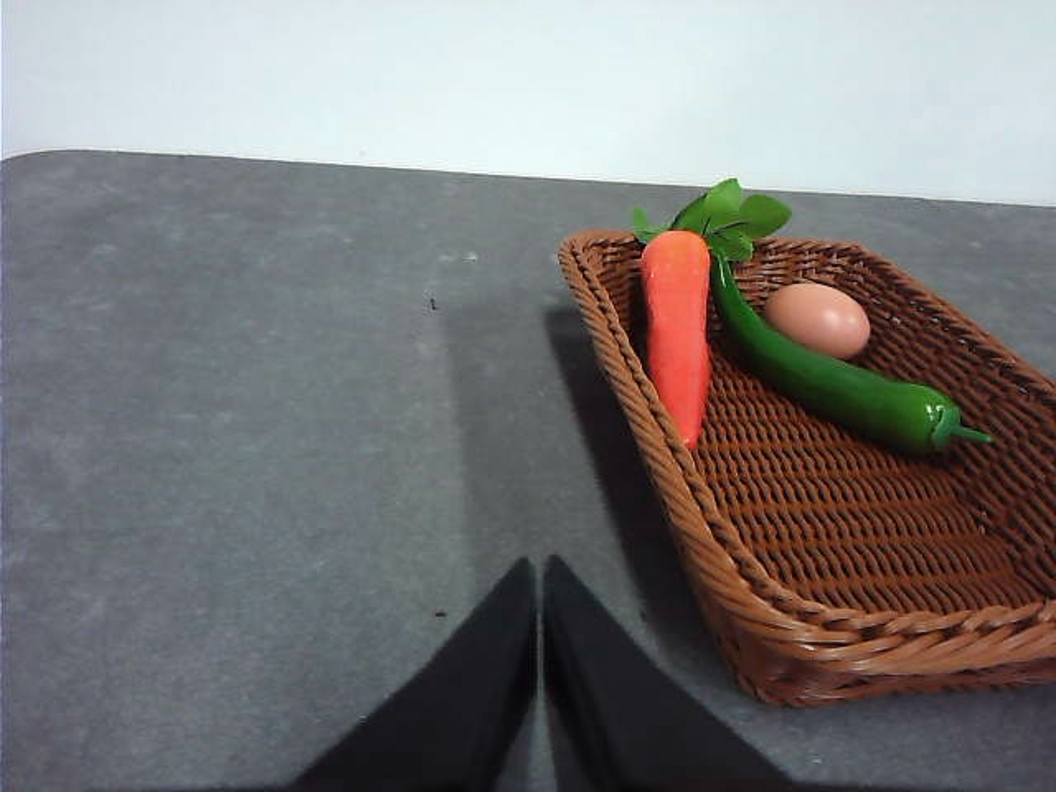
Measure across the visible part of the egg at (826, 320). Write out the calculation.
Physical size ≈ 5.9 cm
Opposite edges: (766, 300), (869, 334)
Size in the image = √((869 - 766)² + (334 - 300)²) = 108 px
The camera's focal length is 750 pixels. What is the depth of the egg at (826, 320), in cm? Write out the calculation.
Depth = focal length × physical size / size in the image = 750 × 5.9 / 108 = 41.0 cm
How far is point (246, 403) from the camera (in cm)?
37.1
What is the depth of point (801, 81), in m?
0.725
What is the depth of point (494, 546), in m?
0.303
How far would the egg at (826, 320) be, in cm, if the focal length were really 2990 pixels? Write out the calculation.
Depth = focal length × physical size / size in the image = 2990 × 5.9 / 108 = 163.3 cm
